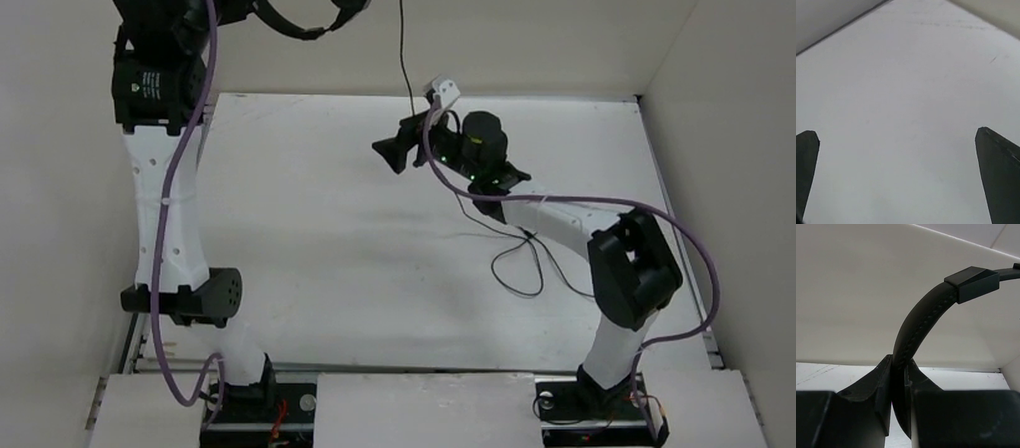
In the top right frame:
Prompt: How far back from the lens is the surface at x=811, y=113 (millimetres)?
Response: 506 millimeters

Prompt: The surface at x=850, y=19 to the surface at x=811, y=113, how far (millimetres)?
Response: 343 millimeters

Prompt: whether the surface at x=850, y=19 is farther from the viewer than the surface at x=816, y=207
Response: Yes

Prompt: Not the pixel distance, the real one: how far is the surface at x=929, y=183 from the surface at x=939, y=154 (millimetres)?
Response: 42 millimeters

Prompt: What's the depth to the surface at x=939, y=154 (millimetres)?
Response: 416 millimeters

